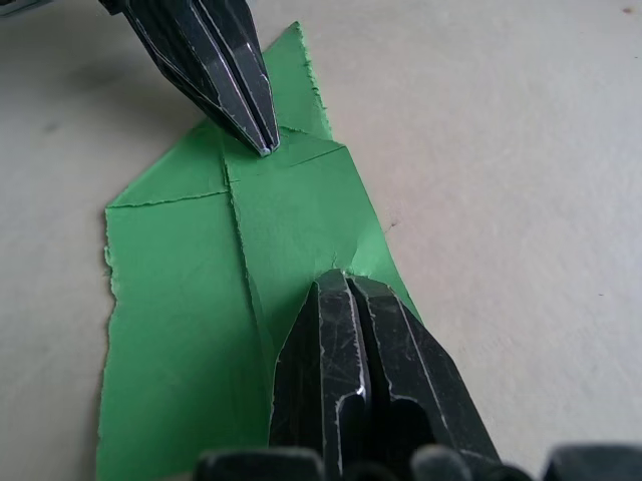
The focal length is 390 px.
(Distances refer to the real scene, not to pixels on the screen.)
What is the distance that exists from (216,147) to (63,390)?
0.082m

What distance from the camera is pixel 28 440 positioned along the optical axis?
0.306 feet

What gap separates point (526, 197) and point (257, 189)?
83mm

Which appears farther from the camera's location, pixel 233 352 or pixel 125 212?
pixel 125 212

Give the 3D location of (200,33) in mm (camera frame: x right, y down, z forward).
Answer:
(-36, -60, 113)

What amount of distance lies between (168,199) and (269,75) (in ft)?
0.199

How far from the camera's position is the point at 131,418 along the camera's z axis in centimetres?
9.4

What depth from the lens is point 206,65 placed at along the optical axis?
0.114 meters

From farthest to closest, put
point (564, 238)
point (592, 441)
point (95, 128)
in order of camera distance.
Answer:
point (95, 128)
point (564, 238)
point (592, 441)

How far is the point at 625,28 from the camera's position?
0.503ft

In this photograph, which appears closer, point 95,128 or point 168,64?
point 168,64

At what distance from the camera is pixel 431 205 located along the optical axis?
0.120 meters

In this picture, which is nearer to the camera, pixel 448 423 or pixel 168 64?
pixel 448 423

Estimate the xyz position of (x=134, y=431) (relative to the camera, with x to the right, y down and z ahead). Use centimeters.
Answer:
(-4.5, 4.6, 9.3)

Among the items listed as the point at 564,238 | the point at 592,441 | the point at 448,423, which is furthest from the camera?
the point at 564,238

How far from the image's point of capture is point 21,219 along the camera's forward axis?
4.76 inches

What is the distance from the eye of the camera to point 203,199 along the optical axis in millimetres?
121

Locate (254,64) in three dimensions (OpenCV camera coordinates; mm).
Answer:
(-21, -53, 120)

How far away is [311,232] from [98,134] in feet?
0.281

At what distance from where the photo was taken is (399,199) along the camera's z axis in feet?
0.396

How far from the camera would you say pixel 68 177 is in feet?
0.421

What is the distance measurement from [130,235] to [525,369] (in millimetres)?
115

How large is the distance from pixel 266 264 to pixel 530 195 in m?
0.083
